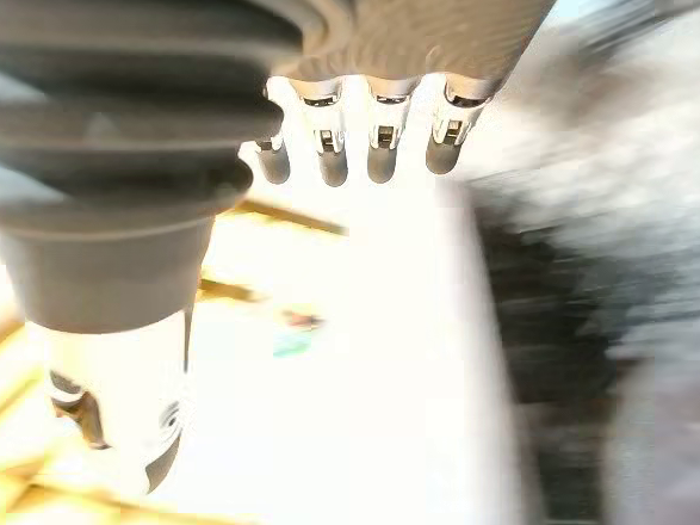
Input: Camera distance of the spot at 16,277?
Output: 6.8 cm
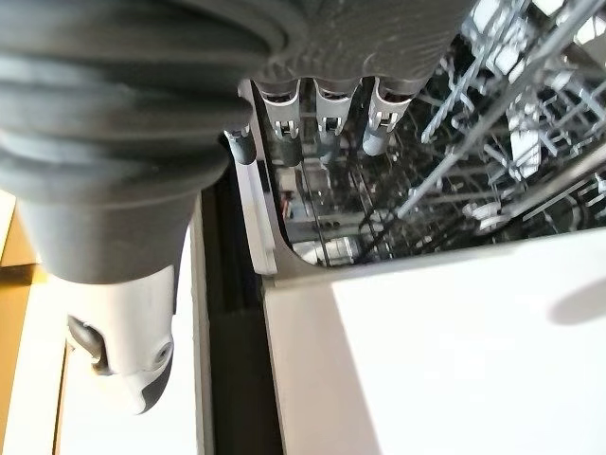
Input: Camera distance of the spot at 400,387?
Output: 14.9 cm
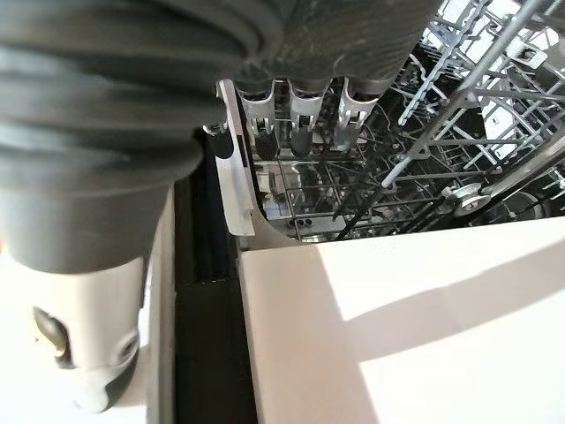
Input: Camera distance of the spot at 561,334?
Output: 13.8 cm
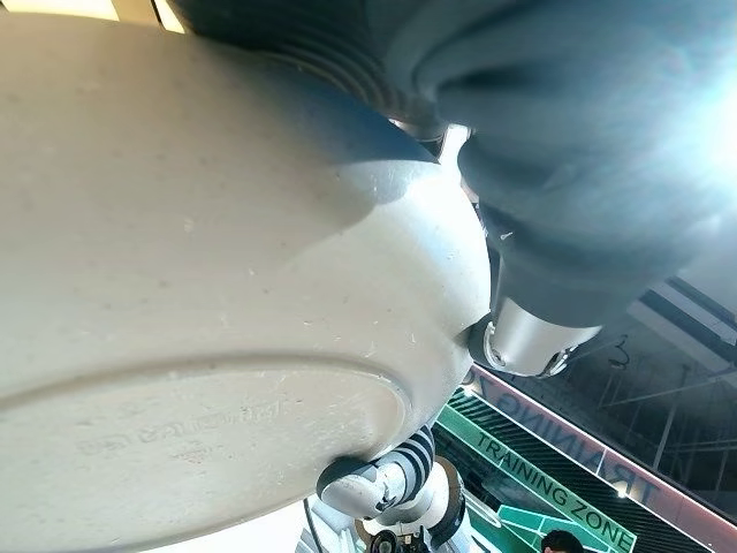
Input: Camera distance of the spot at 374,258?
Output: 8.4 cm
